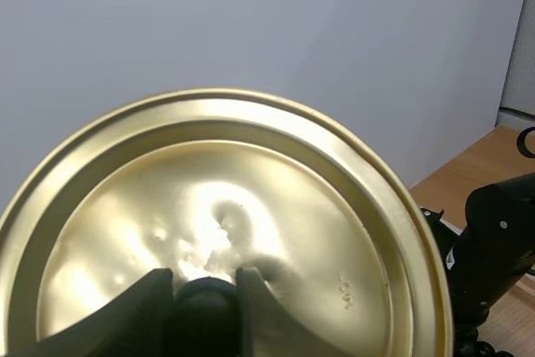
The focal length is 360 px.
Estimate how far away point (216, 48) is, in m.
0.342
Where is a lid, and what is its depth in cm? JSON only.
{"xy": [200, 184], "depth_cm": 14.4}
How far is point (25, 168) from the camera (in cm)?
30.6
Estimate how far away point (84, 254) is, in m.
0.142
